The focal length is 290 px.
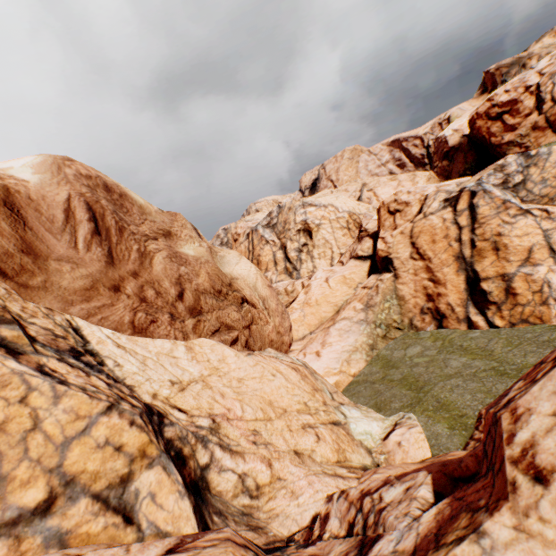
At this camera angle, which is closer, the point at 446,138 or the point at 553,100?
the point at 553,100

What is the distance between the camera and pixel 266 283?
18.0m

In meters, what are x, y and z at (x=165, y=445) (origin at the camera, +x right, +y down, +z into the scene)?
(-2.19, 3.27, 5.53)

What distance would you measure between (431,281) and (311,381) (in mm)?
9717

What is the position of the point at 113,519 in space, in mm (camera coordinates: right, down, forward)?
(-2391, 3508, 4100)

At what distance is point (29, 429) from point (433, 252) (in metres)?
18.2

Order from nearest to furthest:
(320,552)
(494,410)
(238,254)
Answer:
(494,410) → (320,552) → (238,254)

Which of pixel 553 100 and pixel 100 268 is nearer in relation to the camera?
pixel 100 268

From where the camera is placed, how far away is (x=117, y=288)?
9114 mm

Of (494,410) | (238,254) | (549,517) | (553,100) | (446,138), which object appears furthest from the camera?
(446,138)

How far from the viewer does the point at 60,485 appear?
3940 millimetres

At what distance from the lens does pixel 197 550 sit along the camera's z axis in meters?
2.43

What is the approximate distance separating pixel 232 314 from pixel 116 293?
5356 millimetres

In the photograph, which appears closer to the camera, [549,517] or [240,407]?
[549,517]

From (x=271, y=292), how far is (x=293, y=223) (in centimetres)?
2002

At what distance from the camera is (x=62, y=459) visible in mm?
4108

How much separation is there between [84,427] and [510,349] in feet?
46.3

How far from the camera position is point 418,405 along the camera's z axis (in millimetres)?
10518

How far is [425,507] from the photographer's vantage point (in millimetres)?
2895

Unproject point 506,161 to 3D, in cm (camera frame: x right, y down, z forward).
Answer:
(1263, -645, 1596)

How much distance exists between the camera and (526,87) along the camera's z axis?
4436 cm

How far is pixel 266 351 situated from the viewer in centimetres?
1485

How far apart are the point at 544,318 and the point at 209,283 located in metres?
14.4
